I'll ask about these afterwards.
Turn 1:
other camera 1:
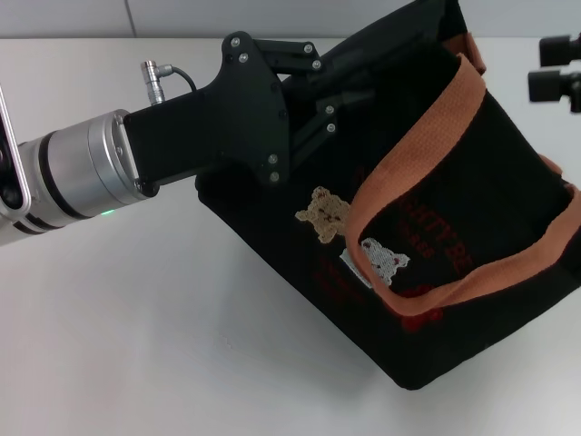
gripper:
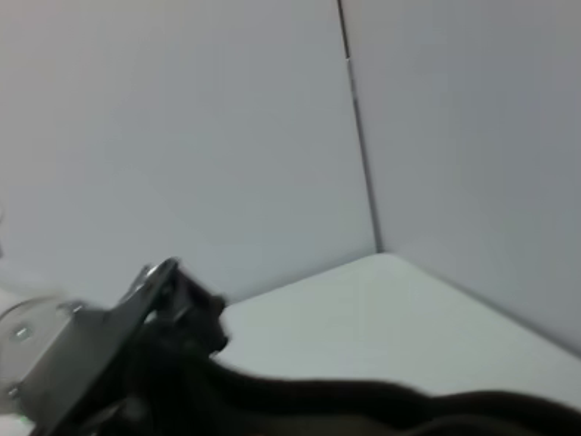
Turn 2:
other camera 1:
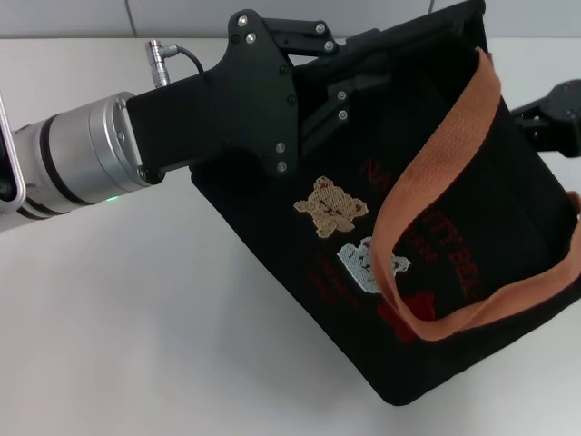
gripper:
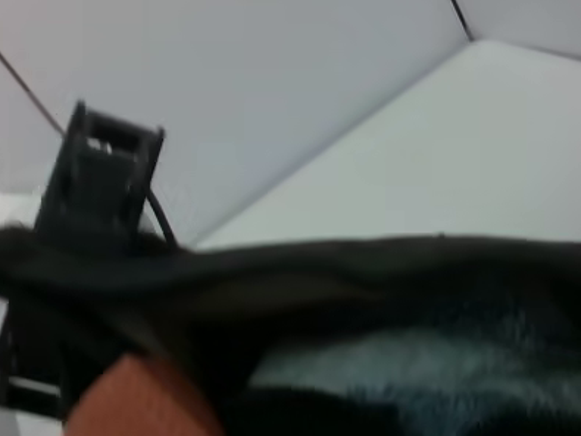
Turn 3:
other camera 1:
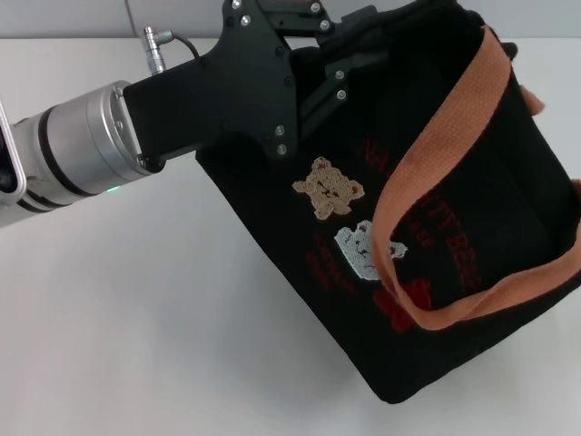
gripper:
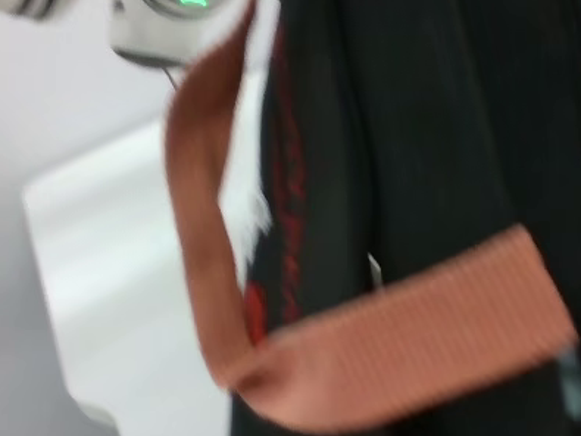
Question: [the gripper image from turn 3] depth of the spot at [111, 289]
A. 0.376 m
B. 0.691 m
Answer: B

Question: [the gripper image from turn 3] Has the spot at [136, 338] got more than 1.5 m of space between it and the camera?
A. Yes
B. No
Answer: B

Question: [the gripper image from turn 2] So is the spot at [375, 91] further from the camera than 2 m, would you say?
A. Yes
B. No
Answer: B

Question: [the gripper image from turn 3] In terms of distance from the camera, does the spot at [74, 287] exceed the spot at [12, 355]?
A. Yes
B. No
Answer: B

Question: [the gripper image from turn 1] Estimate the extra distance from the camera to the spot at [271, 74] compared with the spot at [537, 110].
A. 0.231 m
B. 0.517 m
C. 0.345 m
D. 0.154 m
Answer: A

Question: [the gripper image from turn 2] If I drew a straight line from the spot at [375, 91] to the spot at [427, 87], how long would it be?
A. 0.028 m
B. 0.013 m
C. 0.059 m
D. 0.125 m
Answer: C

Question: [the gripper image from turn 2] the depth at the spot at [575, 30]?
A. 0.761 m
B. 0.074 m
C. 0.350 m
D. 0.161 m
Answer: A

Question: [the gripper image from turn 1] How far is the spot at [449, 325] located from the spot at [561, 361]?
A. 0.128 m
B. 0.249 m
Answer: A

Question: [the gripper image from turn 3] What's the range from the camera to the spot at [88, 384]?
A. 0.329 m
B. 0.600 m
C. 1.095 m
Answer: B

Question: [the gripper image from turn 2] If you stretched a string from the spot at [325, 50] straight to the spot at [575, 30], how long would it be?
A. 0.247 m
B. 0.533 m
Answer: A

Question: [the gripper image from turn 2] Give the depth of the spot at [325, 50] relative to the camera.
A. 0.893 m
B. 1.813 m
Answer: A

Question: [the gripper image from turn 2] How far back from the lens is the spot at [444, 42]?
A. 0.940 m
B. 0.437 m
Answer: A

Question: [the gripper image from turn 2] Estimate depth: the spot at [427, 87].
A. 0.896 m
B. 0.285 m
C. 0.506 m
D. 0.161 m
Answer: A

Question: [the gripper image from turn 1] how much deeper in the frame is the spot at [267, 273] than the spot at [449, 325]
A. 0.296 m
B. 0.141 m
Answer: B

